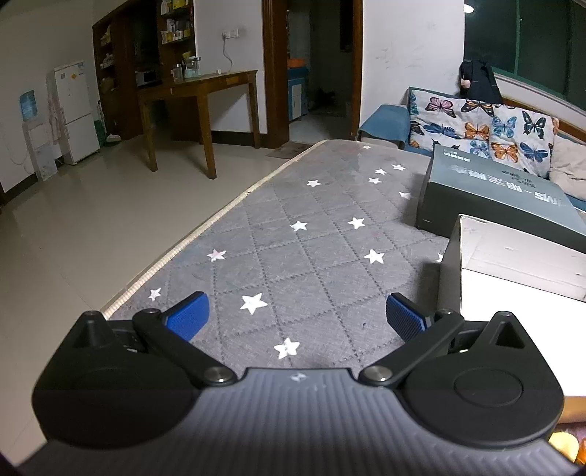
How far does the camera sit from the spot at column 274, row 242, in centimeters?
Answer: 32.4 cm.
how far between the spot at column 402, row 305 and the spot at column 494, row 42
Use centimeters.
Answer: 295.0 cm.
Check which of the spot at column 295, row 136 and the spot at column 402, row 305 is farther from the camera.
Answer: The spot at column 295, row 136.
